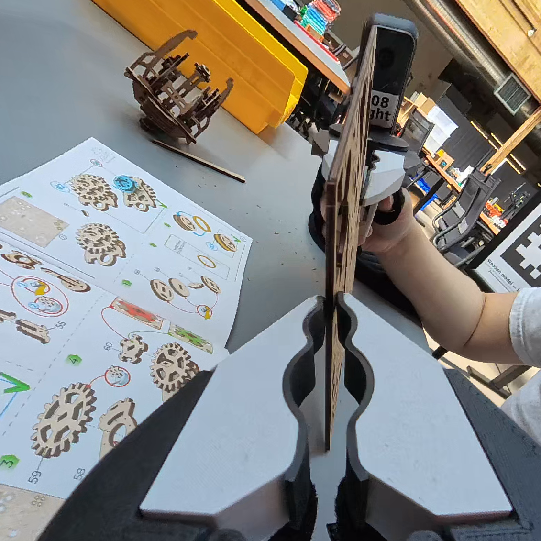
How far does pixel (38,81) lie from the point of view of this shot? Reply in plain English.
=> The estimated depth of pixel (38,81) from the camera is 365 millimetres.
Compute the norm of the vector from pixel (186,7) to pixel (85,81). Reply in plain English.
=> The estimated distance from pixel (85,81) to pixel (186,7) is 239 millimetres.
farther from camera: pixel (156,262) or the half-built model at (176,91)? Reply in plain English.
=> Of pixel (156,262) and the half-built model at (176,91), the one with the larger depth is the half-built model at (176,91).
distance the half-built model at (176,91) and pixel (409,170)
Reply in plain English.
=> The distance of the half-built model at (176,91) from pixel (409,170) is about 221 millimetres.
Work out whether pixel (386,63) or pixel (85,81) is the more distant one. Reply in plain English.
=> Depth comparison of pixel (386,63) and pixel (85,81): the farther is pixel (85,81).
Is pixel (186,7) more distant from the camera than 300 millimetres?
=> yep
